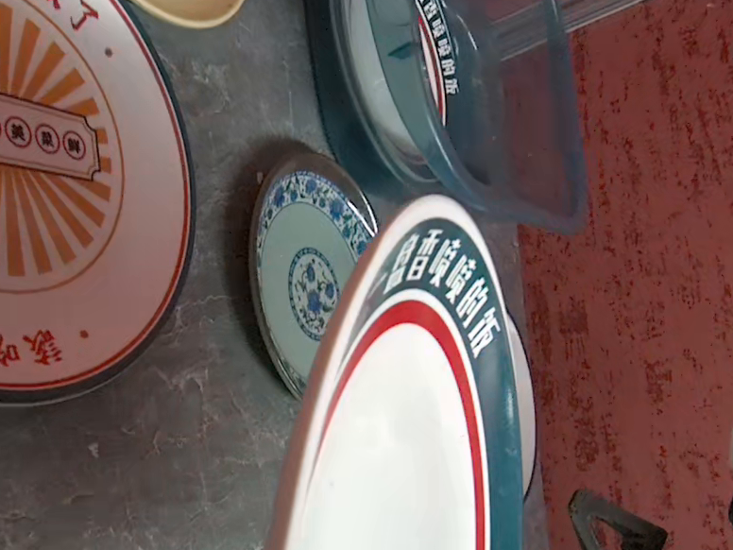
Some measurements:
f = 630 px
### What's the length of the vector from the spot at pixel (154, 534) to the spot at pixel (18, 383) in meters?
0.096 m

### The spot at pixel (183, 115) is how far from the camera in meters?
0.326 m

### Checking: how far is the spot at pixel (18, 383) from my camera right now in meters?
0.202 m

